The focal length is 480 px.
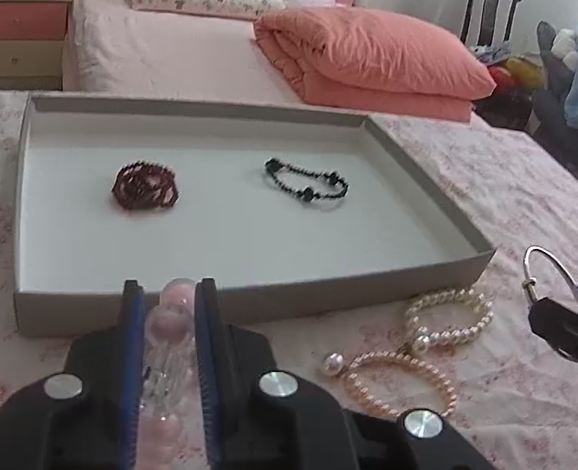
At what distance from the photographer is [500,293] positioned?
36.6 cm

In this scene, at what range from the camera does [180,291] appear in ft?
0.420

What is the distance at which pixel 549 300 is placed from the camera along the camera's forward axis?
8.09 inches

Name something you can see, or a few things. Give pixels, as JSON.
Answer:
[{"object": "pink bead bracelet", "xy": [161, 408]}]

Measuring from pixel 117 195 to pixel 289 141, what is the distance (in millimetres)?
191

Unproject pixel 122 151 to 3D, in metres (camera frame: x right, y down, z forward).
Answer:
(-0.130, -0.066, 0.354)

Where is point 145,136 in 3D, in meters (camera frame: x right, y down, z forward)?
(-0.118, -0.082, 0.375)

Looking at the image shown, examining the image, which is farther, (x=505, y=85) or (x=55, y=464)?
(x=505, y=85)

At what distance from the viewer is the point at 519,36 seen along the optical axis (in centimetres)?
261.5

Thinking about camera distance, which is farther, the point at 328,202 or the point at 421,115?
the point at 421,115

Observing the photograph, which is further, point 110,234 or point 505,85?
point 505,85

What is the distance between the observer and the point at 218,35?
5.166 ft

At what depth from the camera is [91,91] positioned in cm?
111.7

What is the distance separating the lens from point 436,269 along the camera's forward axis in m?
0.311

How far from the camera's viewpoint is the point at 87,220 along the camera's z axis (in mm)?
286

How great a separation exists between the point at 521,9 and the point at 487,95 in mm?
1640

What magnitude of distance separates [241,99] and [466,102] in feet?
2.614

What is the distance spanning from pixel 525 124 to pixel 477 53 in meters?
0.466
